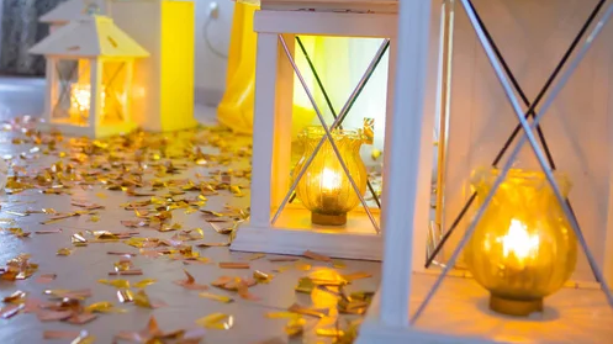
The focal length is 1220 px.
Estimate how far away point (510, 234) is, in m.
1.293
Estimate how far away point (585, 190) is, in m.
1.442
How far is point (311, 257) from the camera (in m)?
1.584
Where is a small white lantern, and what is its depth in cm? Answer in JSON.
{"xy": [321, 176], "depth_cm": 162.0}
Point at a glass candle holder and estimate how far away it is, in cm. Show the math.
Position in the image: (521, 241)
Endpoints: (521, 169), (521, 315)
Size in pixels = 315 − 169 = 146 px
Real size ≈ 15.5 cm
Distance = focal length × real size ÷ size in pixels = 1220 × 15.5 ÷ 146 = 129.5 cm
